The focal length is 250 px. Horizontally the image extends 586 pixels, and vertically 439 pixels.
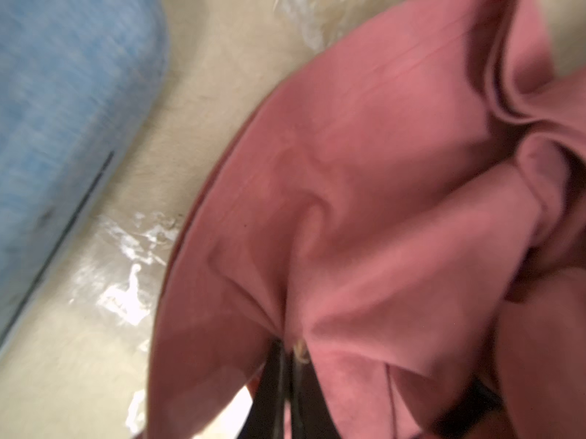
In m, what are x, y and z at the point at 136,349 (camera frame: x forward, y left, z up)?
(0.095, 0.060, -0.047)

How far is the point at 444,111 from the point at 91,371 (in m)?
0.160

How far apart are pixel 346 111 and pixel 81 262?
4.15 inches

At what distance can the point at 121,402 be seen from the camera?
3.83 inches

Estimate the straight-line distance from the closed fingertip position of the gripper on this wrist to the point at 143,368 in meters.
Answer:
0.057

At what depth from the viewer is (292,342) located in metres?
0.086

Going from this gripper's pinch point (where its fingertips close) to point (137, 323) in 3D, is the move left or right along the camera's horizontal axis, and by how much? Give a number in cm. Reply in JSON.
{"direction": "left", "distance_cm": 5.7}

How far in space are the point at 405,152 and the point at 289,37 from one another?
0.059 m

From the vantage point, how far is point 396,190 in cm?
9.5

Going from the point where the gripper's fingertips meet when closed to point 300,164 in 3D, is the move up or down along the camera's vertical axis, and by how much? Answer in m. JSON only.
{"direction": "up", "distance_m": 0.067}

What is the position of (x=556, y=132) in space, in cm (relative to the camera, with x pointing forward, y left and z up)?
(8.3, -8.9, 2.7)

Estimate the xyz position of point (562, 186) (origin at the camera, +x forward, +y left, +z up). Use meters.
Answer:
(0.092, -0.099, 0.012)

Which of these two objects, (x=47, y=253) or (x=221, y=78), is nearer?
(x=47, y=253)

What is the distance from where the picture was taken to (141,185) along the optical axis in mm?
85

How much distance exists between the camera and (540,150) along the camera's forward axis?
8.9 centimetres

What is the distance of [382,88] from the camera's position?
8.9 cm

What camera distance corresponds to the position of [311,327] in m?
0.088

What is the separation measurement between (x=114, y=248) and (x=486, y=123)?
0.144m

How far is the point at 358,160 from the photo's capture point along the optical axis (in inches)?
3.64

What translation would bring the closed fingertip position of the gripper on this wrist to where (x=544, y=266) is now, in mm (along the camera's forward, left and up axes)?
(1, -99, 31)

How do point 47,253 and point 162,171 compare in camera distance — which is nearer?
point 47,253

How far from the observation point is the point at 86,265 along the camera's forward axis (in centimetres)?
8.5

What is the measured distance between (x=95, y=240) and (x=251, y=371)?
0.069 meters

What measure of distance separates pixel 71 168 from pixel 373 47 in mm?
96
